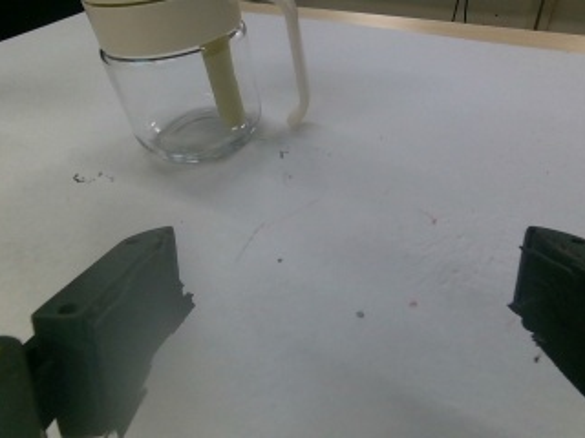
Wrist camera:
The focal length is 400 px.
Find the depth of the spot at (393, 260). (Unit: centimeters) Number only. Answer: 17.8
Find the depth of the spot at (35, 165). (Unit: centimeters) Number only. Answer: 27.4
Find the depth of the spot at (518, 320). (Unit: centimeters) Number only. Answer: 14.9
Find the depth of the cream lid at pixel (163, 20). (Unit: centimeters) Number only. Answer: 19.3
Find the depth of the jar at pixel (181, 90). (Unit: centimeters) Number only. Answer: 22.1
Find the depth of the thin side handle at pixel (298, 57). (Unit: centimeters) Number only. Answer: 23.7
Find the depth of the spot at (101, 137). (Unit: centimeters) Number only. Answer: 29.2
